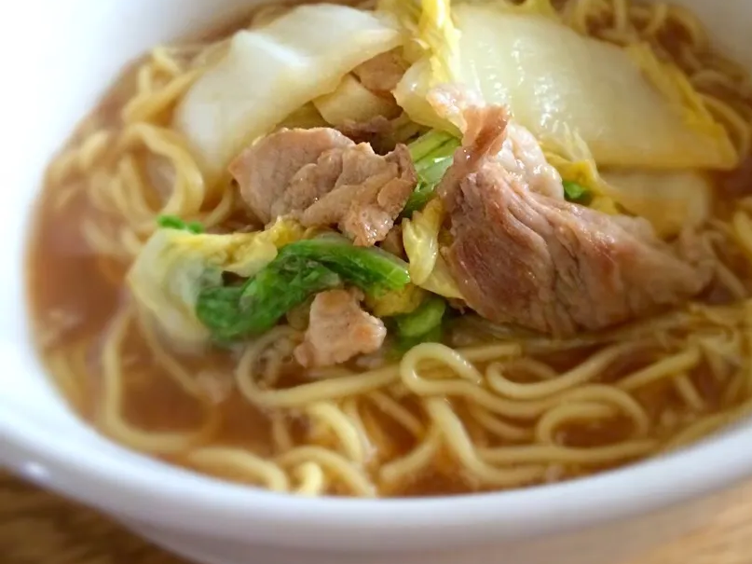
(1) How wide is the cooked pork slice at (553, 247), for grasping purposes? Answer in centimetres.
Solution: 2.5
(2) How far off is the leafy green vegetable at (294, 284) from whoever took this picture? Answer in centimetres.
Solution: 29.3
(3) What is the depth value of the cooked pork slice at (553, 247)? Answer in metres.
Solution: 0.296
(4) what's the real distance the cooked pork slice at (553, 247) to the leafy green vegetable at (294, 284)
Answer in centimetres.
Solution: 5.0
